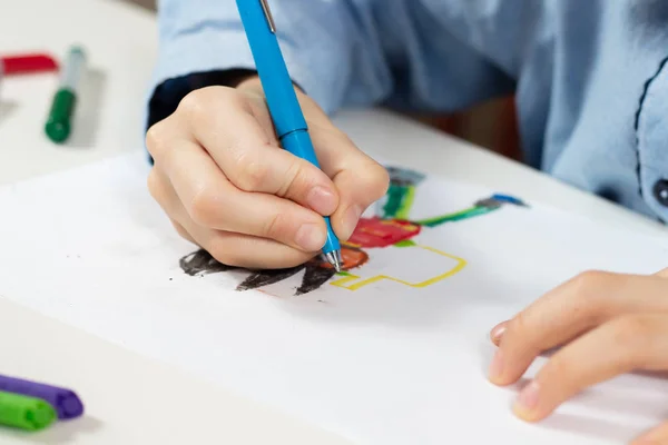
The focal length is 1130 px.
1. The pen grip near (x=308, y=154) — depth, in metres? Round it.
0.34
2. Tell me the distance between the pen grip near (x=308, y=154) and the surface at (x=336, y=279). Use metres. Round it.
0.04
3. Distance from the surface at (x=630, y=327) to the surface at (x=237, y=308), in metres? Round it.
0.11
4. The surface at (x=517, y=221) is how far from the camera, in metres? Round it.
0.39
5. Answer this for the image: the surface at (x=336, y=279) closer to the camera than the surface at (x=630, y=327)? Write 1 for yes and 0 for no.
0
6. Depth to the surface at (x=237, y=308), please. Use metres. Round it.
0.33
